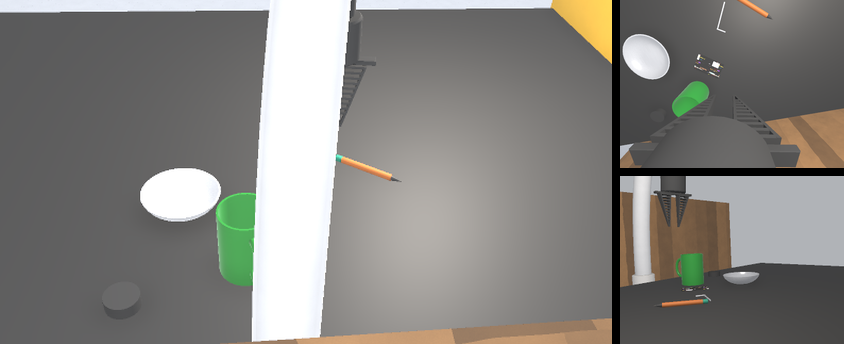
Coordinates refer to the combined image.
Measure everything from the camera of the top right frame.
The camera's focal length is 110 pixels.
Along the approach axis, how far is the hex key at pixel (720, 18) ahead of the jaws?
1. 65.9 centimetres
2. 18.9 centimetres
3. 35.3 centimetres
2
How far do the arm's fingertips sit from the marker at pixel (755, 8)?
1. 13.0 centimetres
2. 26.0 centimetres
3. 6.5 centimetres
2
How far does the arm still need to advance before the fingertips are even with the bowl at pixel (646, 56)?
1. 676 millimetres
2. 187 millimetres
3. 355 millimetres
2
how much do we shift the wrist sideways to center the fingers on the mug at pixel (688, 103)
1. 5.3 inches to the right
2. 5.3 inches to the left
2
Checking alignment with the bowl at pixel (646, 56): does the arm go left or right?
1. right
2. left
2
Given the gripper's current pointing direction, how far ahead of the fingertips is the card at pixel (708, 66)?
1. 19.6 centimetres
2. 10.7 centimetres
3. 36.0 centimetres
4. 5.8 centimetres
1
